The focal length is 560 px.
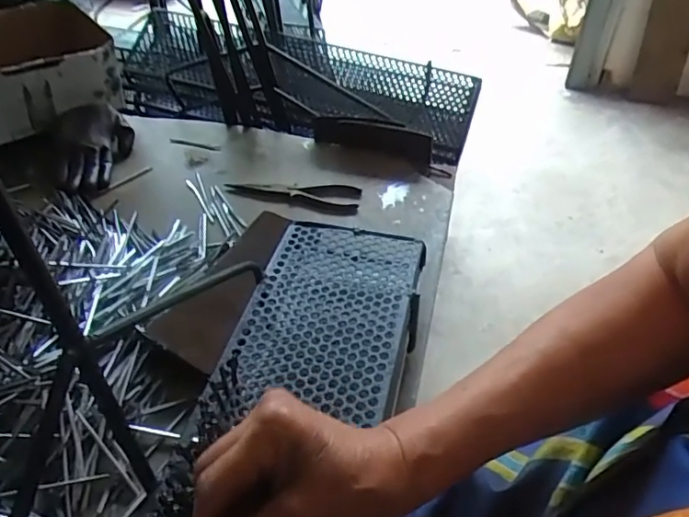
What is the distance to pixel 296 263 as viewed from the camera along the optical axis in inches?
22.24

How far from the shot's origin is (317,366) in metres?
0.468

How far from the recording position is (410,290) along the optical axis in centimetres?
53.6

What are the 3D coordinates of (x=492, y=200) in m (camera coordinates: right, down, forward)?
(0.437, -0.172, 1.639)

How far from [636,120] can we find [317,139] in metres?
1.648

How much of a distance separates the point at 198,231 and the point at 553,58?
2336 millimetres

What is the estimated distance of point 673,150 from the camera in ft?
6.109

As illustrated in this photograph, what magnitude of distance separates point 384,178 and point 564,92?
176.1 centimetres

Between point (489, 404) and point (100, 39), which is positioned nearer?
point (489, 404)

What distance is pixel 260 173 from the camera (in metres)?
0.805

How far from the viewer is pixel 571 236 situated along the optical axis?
5.144ft

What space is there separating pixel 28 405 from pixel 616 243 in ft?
4.788

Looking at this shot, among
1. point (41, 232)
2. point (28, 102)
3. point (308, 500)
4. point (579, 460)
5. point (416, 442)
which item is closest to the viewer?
point (308, 500)

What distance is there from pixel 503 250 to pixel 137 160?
0.987 m

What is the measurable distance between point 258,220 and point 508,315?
2.591 feet

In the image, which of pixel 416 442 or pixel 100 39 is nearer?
pixel 416 442

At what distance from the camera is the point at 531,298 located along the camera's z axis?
1392 millimetres

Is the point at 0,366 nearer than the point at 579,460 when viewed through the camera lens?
No

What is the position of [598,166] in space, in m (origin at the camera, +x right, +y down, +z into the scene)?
(0.832, -0.300, 1.820)

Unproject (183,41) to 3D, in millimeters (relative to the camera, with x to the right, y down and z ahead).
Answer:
(-290, -390, 1001)

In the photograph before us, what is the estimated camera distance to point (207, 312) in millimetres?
605

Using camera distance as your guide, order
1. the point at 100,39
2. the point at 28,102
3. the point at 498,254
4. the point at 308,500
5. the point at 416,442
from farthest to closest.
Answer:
the point at 498,254 → the point at 100,39 → the point at 28,102 → the point at 416,442 → the point at 308,500

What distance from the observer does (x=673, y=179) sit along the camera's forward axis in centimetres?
174.1
